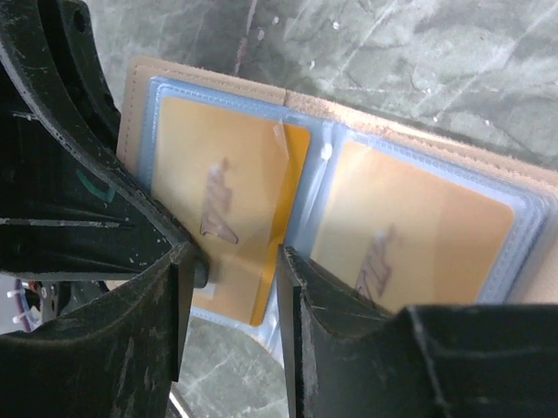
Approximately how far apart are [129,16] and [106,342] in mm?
223

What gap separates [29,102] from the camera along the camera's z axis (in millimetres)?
119

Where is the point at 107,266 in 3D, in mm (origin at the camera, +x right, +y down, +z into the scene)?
(-69, 23, 153)

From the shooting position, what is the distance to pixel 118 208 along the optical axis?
0.146 metres

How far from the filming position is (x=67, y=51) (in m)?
0.138

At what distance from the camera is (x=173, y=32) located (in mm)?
199

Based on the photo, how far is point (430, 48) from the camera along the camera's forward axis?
4.57 inches

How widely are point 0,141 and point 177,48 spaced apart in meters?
0.102

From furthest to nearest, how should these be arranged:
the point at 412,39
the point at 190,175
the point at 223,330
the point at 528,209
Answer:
the point at 223,330 > the point at 190,175 > the point at 412,39 > the point at 528,209

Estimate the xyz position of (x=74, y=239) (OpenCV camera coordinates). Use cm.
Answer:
(-8.0, 1.2, 14.9)

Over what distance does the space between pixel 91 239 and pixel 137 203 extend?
0.027m

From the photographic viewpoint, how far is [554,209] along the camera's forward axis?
0.096 metres

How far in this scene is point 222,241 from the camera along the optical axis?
153 millimetres

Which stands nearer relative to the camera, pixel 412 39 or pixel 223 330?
pixel 412 39

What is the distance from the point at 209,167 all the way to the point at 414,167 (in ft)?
0.232

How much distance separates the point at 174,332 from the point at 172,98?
8.1 cm

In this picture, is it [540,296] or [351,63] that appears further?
[351,63]

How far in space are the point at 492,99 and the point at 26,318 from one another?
0.473 metres

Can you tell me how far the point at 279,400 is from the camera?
0.171 metres

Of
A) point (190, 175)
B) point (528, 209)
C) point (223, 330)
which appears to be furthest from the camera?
point (223, 330)

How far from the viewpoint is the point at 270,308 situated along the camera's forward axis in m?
0.160

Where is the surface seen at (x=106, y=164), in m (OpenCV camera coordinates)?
(-0.061, -0.016, 0.135)
